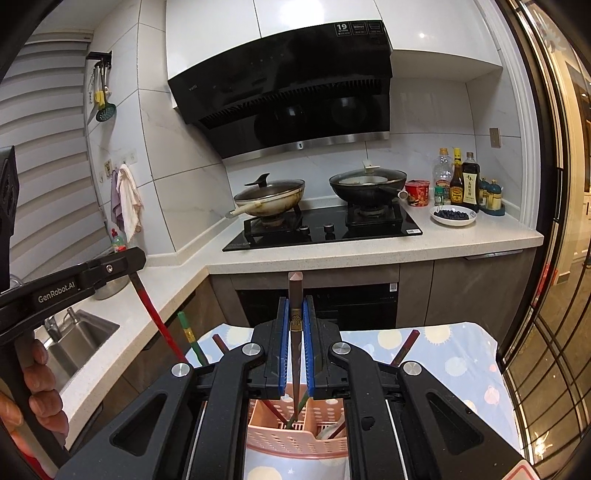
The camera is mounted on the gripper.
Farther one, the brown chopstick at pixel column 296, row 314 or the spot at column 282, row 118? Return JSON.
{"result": "spot at column 282, row 118"}
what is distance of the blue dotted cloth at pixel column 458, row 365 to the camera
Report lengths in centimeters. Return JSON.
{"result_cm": 31.1}
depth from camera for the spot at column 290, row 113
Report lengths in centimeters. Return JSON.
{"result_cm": 91.6}
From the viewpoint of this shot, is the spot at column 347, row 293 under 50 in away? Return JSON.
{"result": true}
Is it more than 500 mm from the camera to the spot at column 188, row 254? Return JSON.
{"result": true}
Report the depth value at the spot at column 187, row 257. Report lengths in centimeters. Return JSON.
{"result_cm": 87.4}
